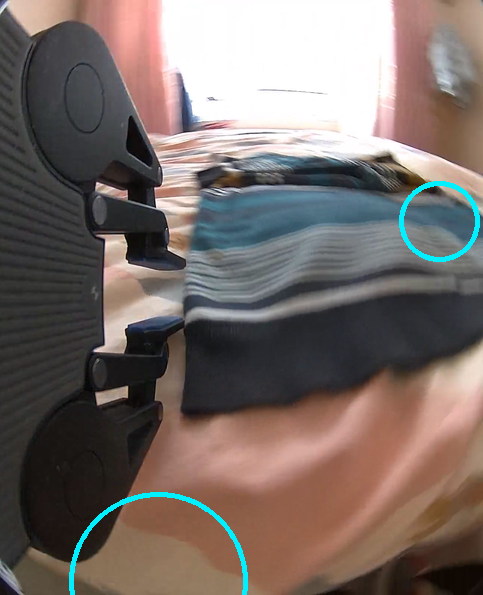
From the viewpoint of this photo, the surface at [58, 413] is 4.4 cm away.
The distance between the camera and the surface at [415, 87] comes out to 135.1 cm.
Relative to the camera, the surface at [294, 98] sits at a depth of 213.9 cm.
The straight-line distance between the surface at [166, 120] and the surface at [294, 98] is 137.1 cm.
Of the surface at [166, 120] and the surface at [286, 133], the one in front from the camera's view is the surface at [286, 133].
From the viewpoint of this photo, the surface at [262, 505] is 7.2 cm away.
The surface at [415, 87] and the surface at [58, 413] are 246.3 cm apart.
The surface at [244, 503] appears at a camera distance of 7.3 cm.
